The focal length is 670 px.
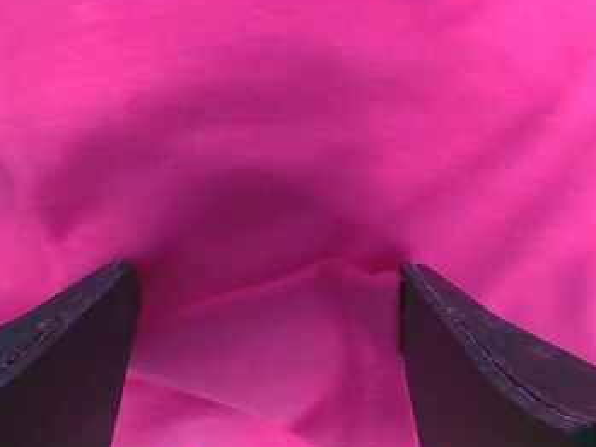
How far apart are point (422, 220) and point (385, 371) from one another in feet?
0.128

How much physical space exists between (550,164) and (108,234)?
0.097m

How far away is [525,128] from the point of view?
0.468ft

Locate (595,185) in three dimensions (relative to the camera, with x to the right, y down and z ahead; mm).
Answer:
(66, -9, 147)

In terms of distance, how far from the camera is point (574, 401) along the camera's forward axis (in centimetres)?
7.3

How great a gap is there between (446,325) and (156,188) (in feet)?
0.220

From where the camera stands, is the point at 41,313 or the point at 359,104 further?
the point at 359,104

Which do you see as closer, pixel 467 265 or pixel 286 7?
pixel 286 7

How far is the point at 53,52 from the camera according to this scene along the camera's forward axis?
130 mm

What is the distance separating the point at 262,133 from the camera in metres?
0.138

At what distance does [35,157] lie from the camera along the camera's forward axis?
5.36 inches

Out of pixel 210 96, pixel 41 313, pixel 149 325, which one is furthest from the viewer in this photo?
pixel 149 325

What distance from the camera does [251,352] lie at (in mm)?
157

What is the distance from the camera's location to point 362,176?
5.66 inches

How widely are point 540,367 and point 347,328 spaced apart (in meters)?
0.072

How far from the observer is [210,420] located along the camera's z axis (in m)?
0.171

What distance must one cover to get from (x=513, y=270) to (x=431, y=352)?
0.148 feet

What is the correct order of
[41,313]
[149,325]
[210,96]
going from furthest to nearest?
1. [149,325]
2. [210,96]
3. [41,313]

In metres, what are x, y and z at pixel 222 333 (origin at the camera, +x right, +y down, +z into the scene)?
(-0.018, 0.026, 0.157)

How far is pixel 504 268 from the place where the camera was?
0.506ft

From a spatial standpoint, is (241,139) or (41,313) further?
(241,139)

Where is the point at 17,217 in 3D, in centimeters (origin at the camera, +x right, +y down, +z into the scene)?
(-6.0, -0.1, 14.3)

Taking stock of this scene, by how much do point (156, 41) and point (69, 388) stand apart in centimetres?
6.7
